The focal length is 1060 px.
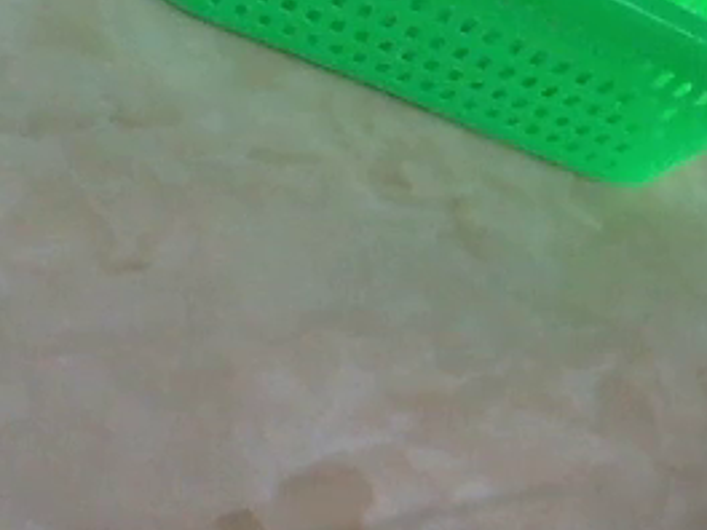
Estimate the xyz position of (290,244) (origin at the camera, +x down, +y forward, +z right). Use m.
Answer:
(-0.006, 0.289, -0.016)

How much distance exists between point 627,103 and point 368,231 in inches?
3.25

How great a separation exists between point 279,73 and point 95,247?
8.4cm

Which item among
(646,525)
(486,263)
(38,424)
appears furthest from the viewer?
(486,263)

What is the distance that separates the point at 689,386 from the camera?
0.321m

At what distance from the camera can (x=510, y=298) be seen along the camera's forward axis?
1.017ft

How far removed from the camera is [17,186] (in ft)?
0.876

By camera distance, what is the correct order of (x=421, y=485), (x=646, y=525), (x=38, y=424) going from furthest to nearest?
(x=646, y=525) → (x=421, y=485) → (x=38, y=424)

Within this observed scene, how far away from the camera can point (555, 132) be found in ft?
1.039

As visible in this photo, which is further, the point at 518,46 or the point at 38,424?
the point at 518,46

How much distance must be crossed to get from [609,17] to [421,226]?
9.1 cm

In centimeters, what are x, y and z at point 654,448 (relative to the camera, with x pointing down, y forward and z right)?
(5.4, 30.3, 8.8)

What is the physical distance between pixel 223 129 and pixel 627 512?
0.508ft

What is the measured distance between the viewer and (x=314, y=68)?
0.324m

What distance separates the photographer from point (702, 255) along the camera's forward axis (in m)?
0.353

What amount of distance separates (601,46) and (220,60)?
111 mm

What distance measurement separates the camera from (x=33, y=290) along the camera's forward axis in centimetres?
25.5

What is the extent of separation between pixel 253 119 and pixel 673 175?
15.6cm

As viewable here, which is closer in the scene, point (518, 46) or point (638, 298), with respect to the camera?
point (518, 46)

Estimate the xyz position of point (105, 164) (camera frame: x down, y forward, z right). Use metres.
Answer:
(-0.026, 0.279, -0.063)

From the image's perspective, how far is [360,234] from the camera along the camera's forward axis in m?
0.300

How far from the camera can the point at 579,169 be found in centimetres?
33.8

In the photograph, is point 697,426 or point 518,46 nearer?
point 518,46
